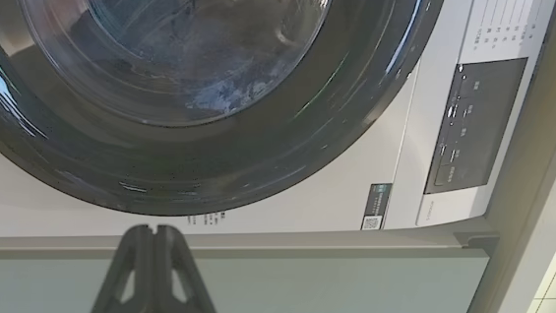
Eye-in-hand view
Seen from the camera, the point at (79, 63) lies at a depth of 46.4 centimeters.
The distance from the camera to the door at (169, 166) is 48.9 centimeters.
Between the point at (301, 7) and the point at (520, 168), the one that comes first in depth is the point at (301, 7).
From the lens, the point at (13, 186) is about 50.9 centimeters away.
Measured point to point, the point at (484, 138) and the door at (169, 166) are 32.9 centimeters apart.
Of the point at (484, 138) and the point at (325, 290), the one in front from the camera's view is the point at (484, 138).
